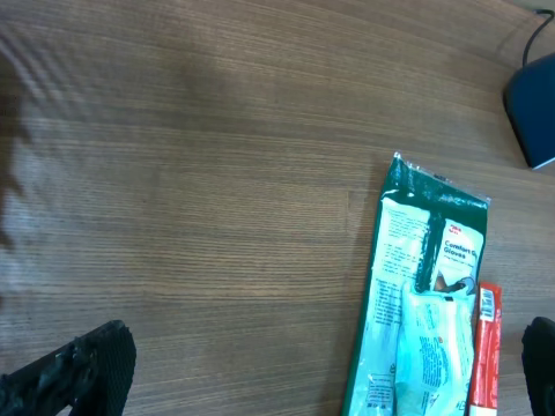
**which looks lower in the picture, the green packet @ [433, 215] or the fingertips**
The fingertips

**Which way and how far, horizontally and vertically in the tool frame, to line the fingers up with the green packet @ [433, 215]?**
Right 0.102 metres / down 0.097 metres

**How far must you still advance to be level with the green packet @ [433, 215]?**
0.260 metres

